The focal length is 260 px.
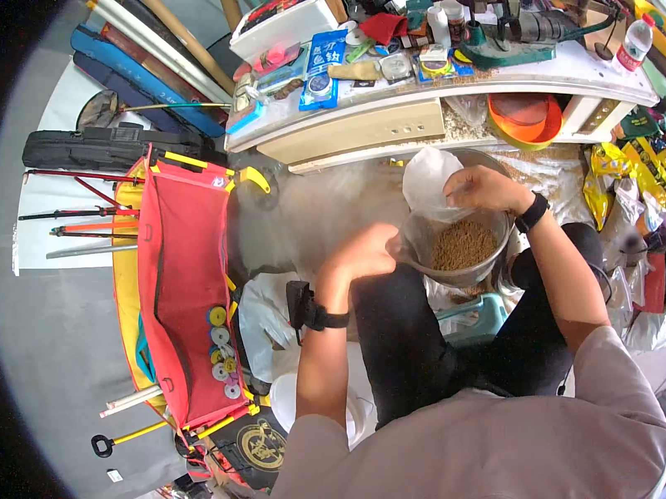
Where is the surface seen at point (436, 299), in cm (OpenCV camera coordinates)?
(34.7, 17.2, 80.4)

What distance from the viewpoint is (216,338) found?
766 mm

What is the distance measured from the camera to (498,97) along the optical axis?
1.713 ft

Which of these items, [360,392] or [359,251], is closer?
[359,251]

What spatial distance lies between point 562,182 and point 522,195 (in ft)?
2.123

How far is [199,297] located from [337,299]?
602mm

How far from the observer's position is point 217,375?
2.460 feet

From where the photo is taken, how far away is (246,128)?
2.156 ft

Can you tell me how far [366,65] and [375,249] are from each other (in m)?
0.437

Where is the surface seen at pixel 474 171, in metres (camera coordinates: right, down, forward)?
(0.204, -0.115, 0.319)

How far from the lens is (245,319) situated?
980 millimetres

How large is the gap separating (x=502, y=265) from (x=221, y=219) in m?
0.955

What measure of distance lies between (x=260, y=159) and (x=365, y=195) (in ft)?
2.071

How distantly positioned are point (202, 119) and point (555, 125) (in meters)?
1.558

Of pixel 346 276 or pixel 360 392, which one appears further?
pixel 360 392

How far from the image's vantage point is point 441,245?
41.3 centimetres

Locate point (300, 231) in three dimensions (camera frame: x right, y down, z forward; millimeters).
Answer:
(-137, -74, 1070)

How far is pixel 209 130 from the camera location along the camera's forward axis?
3.797ft

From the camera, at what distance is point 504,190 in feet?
0.900

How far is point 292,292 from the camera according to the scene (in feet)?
1.213
